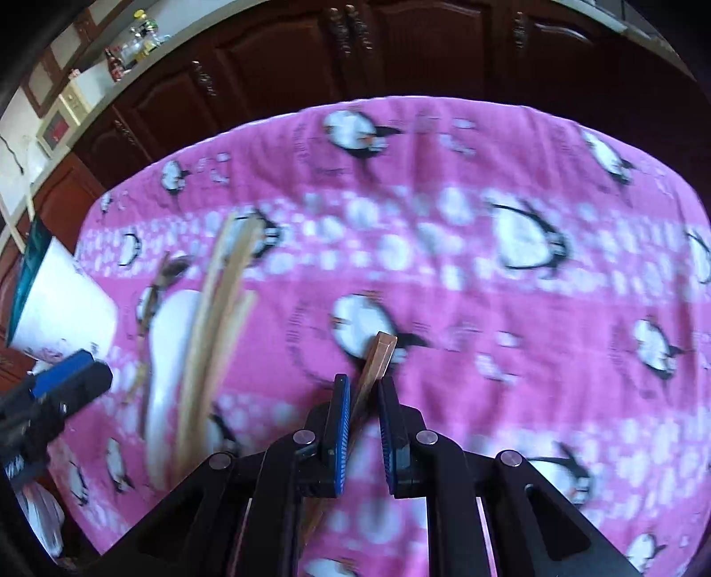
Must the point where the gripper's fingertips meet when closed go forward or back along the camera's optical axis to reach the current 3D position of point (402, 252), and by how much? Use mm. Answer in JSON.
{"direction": "forward", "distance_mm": 26}

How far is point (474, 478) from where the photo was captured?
64 millimetres

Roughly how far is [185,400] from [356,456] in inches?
4.38

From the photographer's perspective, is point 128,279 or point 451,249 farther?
point 128,279

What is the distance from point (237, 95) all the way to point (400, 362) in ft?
2.793

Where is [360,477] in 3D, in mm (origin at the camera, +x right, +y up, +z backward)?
(1, -75, -110)

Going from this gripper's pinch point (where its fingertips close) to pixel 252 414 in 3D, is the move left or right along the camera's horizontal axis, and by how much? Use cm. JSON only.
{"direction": "left", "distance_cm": 5.8}

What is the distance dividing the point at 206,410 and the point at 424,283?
14.5 cm

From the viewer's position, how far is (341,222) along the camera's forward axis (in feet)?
0.569

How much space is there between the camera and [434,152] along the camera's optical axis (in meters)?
0.149

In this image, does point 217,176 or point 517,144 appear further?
point 217,176

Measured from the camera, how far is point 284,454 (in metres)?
0.072

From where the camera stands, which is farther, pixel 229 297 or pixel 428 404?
pixel 229 297

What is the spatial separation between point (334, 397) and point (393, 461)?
0.126ft

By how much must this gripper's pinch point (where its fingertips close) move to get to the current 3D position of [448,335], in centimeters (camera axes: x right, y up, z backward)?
(4.4, 2.6, -0.3)

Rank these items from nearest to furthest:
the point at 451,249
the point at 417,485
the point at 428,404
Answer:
1. the point at 417,485
2. the point at 428,404
3. the point at 451,249

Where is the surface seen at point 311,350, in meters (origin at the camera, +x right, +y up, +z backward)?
(-0.025, -0.019, -0.143)

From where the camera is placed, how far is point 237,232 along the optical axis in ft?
0.632

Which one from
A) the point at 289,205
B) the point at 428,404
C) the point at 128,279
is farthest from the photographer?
the point at 128,279

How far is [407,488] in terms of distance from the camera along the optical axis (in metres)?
0.067

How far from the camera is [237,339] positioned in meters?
0.155

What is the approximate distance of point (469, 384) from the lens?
0.390ft

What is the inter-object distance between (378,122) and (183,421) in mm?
233

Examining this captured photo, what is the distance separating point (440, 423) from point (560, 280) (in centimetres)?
10.8

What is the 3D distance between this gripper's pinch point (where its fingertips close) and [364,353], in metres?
0.019

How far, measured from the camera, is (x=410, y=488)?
0.067m

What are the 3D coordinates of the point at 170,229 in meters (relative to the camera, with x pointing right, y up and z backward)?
(-0.187, 0.086, -0.218)
